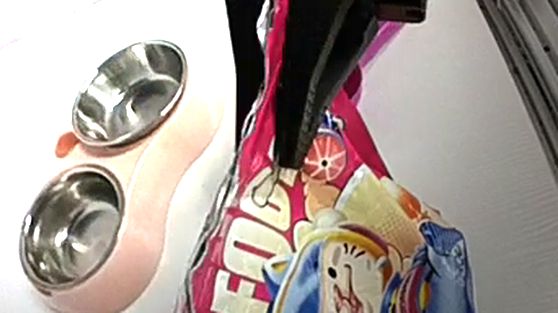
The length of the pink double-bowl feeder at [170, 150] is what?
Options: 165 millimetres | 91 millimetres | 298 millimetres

298 millimetres

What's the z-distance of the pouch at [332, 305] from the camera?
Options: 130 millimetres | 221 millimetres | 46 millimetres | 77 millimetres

221 millimetres

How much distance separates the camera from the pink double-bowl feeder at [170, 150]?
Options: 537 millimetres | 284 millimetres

537 millimetres

